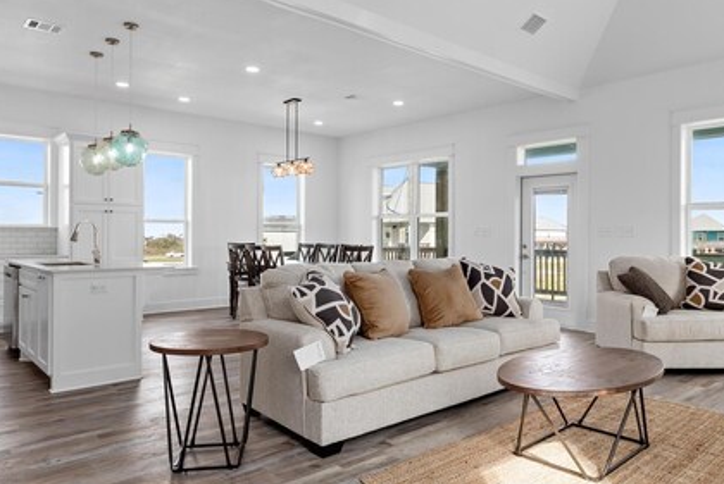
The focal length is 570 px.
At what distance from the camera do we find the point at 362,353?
3.11 meters

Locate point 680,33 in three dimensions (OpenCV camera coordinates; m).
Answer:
(3.08, -2.02, 5.44)

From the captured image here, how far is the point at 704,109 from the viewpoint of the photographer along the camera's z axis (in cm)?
565

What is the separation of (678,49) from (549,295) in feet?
10.4

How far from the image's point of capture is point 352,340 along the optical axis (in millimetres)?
3341

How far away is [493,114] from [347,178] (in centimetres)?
318

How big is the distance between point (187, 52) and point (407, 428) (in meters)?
4.22

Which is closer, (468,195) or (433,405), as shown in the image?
(433,405)

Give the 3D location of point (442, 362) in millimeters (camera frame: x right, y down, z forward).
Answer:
(483, 724, 3391)

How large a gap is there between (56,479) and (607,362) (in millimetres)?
2754

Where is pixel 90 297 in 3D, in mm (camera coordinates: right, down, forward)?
(-2026, 414, 4309)

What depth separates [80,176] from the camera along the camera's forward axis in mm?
7187

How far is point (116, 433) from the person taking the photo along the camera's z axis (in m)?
3.31

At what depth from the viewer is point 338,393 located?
9.50 feet

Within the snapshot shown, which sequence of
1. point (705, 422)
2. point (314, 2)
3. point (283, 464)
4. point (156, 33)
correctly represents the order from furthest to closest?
point (156, 33), point (314, 2), point (705, 422), point (283, 464)

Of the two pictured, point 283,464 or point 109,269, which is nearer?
point 283,464

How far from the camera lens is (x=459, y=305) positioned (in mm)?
3949

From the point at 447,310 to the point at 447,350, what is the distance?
505 mm

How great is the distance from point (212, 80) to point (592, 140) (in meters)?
4.45

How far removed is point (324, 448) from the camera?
2913 millimetres

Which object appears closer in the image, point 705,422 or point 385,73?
point 705,422

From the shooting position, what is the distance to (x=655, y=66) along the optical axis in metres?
5.90

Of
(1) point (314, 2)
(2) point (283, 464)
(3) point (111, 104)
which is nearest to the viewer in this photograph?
(2) point (283, 464)
